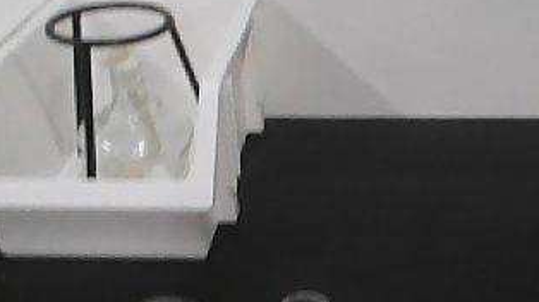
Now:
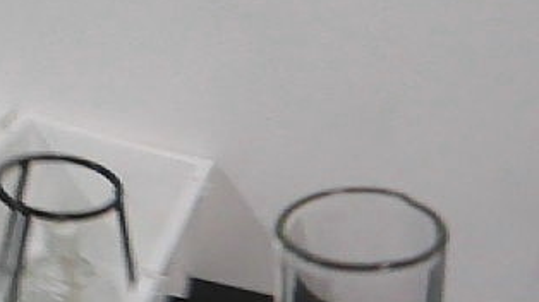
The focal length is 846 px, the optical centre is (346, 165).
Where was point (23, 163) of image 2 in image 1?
[73, 15]
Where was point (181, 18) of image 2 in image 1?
out of view
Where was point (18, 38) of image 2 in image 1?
out of view
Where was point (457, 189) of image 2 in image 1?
out of view
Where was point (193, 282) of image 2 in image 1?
[265, 119]
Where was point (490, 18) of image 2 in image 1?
out of view
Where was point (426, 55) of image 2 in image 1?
out of view
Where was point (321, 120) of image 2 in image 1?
out of view
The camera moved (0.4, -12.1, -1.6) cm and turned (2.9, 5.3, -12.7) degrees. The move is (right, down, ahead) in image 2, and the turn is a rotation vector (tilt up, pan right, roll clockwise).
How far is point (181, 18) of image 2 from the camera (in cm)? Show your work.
Match in image 1: out of view, so can't triangulate
Estimated depth ~ 63.3 cm
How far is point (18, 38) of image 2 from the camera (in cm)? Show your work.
Match in image 1: out of view, so can't triangulate
Estimated depth ~ 64.8 cm
